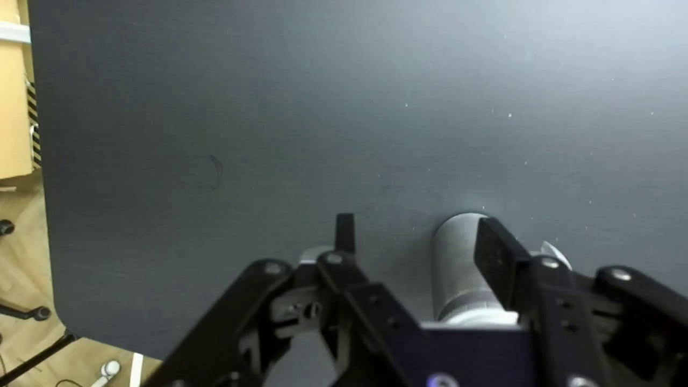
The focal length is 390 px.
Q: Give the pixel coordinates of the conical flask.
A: Not found.
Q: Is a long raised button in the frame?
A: Nope.
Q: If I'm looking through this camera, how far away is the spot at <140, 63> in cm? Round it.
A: 56
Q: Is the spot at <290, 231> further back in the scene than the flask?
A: Yep.
